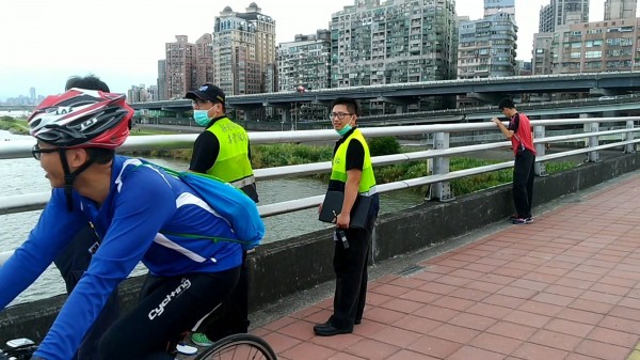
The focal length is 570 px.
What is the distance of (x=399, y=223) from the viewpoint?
566 cm

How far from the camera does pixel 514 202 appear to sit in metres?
7.55

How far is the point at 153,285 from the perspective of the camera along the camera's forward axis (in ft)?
7.47

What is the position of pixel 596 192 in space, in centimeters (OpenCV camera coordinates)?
(479, 22, 988)

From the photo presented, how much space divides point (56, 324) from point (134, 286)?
191cm

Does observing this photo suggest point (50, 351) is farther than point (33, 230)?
No

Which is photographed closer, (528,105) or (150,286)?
(150,286)

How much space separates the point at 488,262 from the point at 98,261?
448cm

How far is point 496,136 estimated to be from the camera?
19.1 metres

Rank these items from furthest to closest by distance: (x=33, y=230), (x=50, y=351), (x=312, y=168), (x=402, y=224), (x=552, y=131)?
(x=552, y=131) → (x=402, y=224) → (x=312, y=168) → (x=33, y=230) → (x=50, y=351)

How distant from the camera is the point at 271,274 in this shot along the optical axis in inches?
170

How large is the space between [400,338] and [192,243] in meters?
2.02

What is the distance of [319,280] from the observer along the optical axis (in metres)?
4.79

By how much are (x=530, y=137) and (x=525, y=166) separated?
1.39ft

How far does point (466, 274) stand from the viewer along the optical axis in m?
5.18

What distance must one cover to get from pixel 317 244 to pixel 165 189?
112 inches

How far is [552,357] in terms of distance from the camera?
11.2 feet

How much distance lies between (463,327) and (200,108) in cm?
236

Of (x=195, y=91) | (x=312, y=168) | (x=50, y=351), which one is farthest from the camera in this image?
(x=312, y=168)

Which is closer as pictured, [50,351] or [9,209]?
[50,351]

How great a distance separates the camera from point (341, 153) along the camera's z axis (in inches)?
153

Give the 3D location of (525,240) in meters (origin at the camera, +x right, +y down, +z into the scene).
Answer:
(2.32, 0.69, 6.46)

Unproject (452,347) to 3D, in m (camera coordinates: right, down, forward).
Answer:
(0.83, 1.05, 3.57)
